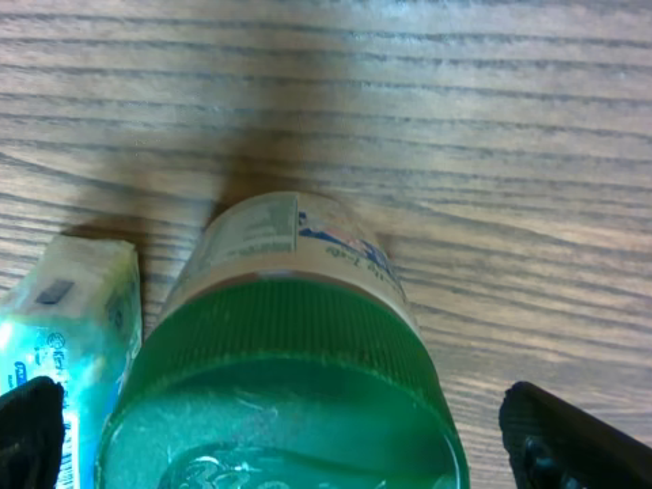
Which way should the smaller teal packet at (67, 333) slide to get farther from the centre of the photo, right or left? Left.
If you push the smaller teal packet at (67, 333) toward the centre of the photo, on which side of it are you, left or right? Left.
